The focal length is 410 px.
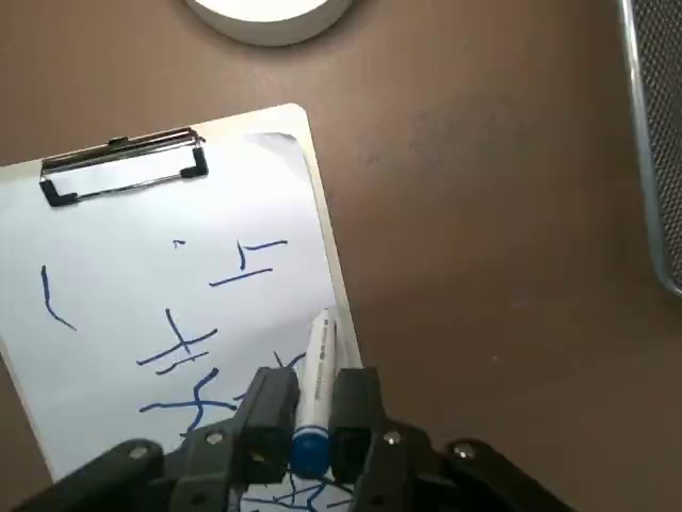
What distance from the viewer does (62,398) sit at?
0.27m

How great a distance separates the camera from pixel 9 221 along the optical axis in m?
0.24

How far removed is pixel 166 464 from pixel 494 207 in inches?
9.05

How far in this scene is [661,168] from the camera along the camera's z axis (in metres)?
0.21

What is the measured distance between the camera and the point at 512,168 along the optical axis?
257 millimetres

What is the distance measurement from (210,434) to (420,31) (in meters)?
0.24

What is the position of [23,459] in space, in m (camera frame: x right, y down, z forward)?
(-0.216, 0.134, 0.276)

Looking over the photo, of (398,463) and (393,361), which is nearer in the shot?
(398,463)

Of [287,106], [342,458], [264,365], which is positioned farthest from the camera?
[264,365]

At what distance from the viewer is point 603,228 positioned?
0.877ft

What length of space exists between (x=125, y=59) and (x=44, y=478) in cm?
28.0

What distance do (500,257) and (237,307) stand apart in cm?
17.3

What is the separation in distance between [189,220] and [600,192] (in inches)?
10.24

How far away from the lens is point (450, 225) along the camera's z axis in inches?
10.31

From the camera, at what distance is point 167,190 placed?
9.68 inches

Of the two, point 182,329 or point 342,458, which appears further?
point 182,329

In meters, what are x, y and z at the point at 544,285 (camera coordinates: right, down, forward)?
(0.133, 0.016, 0.272)

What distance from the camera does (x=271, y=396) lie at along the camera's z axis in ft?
0.41

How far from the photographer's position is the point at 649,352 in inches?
11.24

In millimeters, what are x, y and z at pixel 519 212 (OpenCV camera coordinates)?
(112, -31, 263)

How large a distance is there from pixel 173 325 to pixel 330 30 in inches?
8.03

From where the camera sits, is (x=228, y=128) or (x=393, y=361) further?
(x=393, y=361)

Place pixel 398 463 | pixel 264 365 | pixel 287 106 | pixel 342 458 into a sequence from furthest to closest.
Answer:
1. pixel 264 365
2. pixel 287 106
3. pixel 342 458
4. pixel 398 463
